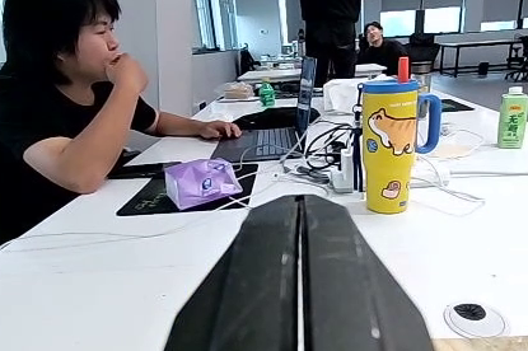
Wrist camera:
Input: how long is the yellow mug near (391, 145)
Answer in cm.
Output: 20.5 cm
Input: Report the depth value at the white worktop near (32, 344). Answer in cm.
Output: 38.8 cm
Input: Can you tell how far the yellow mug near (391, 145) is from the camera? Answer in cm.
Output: 59.1 cm
